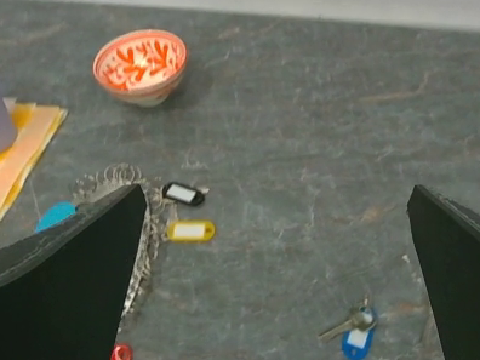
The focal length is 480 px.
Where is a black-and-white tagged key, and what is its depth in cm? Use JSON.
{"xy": [183, 193], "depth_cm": 51.1}
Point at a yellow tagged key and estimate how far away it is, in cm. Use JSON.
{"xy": [190, 230], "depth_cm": 48.0}
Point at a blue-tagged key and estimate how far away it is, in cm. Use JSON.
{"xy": [355, 337], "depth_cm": 40.6}
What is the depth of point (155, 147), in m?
0.561
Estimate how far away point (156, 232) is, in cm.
48.4
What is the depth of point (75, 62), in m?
0.674
